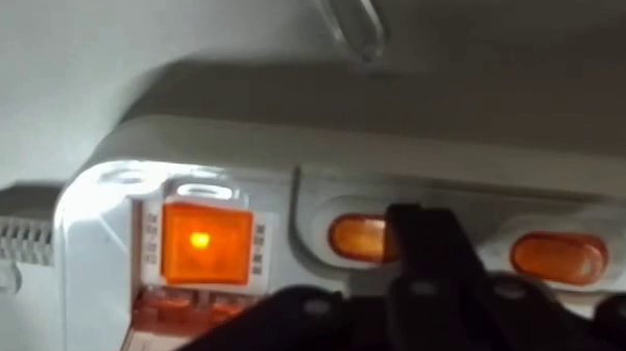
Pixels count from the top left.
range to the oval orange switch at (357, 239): 17.8 centimeters
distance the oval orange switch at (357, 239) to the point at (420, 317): 6.0 centimeters
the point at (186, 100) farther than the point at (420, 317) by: 8.5 centimeters
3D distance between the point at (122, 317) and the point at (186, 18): 7.7 centimeters
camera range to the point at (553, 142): 20.6 centimeters
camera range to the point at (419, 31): 19.6 centimeters
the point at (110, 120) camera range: 20.6 centimeters
